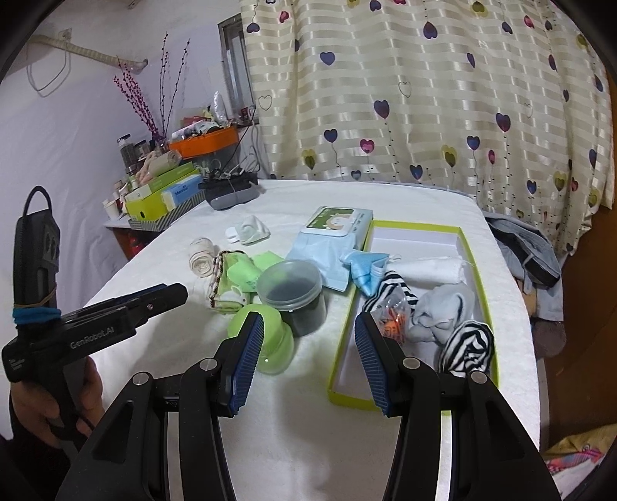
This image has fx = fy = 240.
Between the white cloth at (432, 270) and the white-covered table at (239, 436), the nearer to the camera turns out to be the white-covered table.
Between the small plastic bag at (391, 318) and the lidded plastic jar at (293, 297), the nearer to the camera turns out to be the small plastic bag.
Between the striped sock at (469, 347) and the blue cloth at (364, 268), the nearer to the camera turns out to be the striped sock.
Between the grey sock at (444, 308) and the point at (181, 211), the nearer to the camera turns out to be the grey sock at (444, 308).
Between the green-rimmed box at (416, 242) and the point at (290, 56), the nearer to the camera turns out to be the green-rimmed box at (416, 242).
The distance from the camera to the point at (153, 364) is 9 in.
